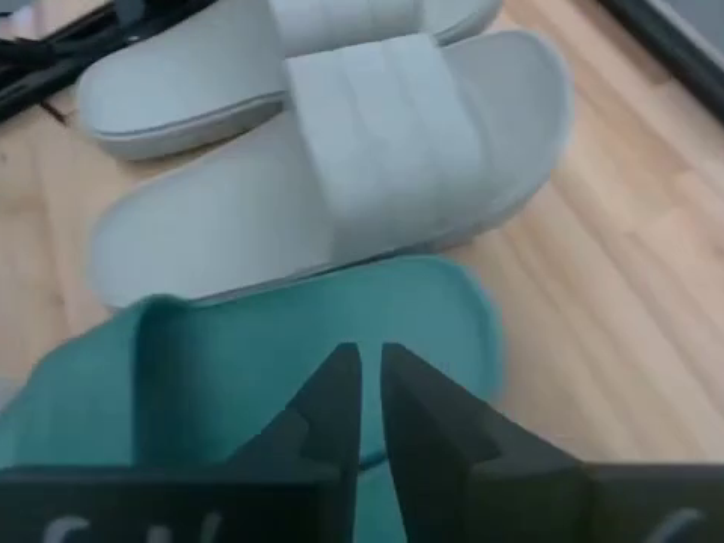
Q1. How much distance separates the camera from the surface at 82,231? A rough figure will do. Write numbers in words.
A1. Nineteen inches.

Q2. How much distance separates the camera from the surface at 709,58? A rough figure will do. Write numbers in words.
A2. Sixteen inches.

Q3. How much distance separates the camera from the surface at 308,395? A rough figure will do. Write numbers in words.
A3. Three inches.

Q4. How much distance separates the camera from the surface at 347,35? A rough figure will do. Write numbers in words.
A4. Ten inches.

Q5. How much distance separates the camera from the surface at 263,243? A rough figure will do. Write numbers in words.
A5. Nine inches.

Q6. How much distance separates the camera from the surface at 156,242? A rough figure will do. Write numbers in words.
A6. Ten inches.

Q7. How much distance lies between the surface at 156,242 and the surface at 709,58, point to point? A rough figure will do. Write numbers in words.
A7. Seventeen inches.

